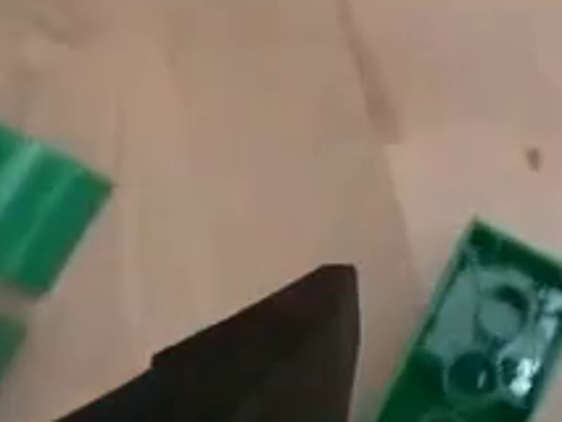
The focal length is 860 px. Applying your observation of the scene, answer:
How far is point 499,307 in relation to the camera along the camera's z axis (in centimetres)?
19.0

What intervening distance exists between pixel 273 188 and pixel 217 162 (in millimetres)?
16

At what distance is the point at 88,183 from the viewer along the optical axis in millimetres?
232

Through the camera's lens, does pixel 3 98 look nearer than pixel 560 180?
No

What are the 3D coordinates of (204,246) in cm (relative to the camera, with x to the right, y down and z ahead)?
(-1.8, 0.9, 22.8)

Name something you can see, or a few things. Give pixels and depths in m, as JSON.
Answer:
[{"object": "small green studded plastic brick", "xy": [470, 375], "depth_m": 0.189}]

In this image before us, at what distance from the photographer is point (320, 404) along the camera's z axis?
8.8 cm

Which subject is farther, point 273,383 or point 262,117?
point 262,117

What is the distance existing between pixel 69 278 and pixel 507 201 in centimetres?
11.1

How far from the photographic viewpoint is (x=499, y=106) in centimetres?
22.3

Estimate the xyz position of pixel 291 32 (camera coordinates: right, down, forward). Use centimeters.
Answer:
(0.3, -4.9, 23.8)

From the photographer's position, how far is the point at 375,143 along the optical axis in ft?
0.742

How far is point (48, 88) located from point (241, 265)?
0.072 meters

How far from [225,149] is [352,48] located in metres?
0.043

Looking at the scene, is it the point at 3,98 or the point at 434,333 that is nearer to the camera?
the point at 434,333

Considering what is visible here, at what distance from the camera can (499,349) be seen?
0.617ft

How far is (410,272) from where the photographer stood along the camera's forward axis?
0.217m

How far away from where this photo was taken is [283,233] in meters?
0.225
